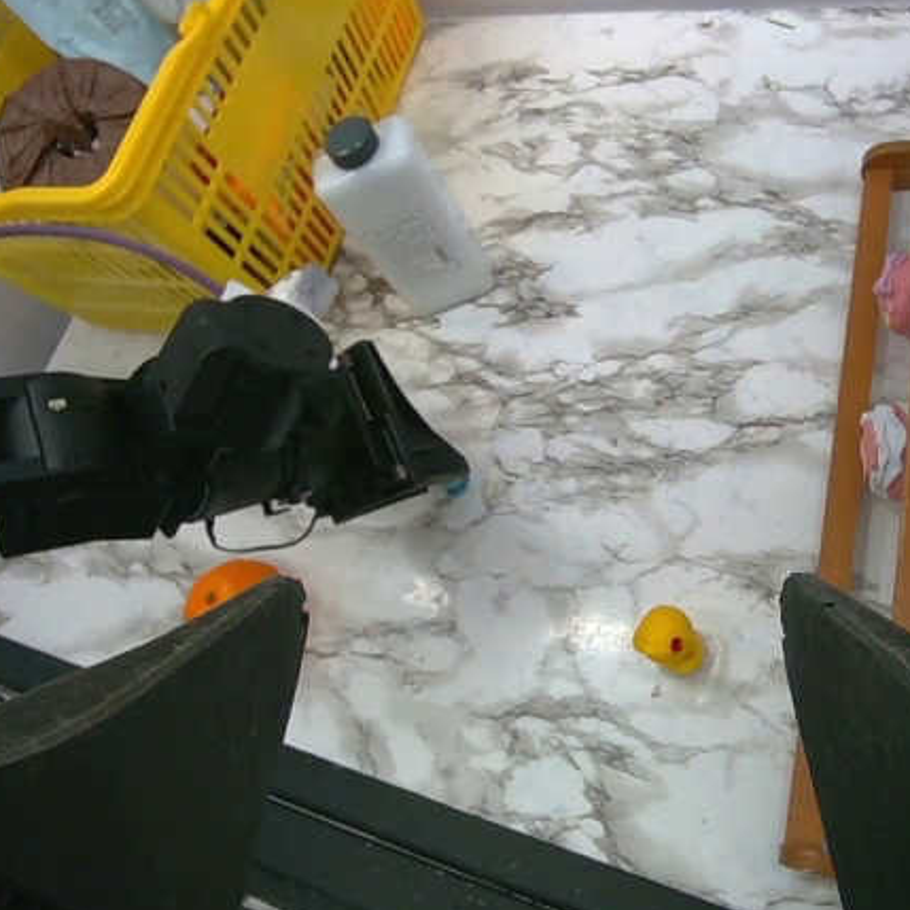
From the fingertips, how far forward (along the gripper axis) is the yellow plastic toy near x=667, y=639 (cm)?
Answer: Approx. 16.8 centimeters
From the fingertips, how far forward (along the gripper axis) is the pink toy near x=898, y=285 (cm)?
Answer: Approx. 34.6 centimeters
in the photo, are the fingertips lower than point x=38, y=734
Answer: No
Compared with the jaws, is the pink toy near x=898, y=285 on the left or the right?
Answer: Right
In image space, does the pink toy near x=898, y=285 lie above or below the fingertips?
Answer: Above
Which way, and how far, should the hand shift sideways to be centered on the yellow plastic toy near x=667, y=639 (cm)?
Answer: Right 6.4 centimeters
